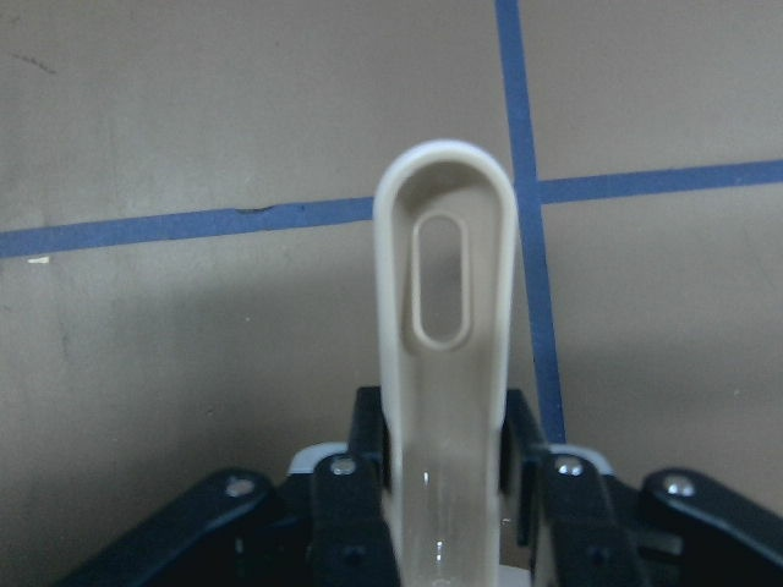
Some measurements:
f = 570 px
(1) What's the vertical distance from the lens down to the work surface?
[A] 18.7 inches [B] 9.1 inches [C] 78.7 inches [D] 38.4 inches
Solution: [B]
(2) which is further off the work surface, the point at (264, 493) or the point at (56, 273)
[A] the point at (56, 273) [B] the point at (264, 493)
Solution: [B]
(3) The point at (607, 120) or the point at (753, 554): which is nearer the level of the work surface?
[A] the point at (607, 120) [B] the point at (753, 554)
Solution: [A]
